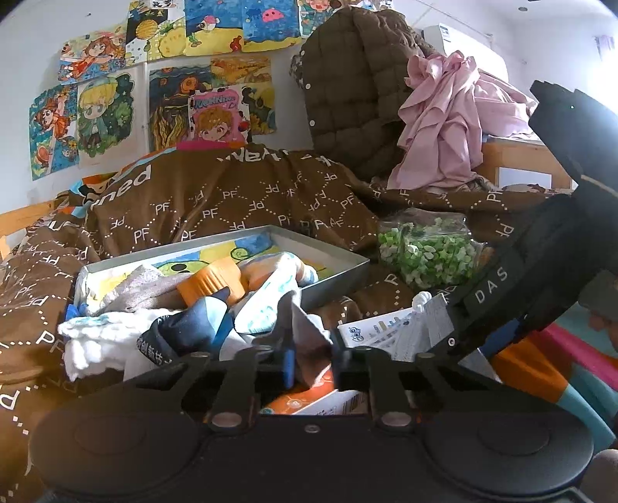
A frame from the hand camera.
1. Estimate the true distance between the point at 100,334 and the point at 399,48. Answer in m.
Roughly 0.962 m.
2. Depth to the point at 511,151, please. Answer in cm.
That's 49.1 cm.
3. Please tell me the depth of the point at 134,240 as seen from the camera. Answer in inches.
It's roughly 18.8 in from the lens.
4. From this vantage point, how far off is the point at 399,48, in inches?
Looks like 26.1 in.
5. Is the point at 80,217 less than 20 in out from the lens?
No.
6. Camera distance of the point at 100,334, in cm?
Close to 16.8 cm.
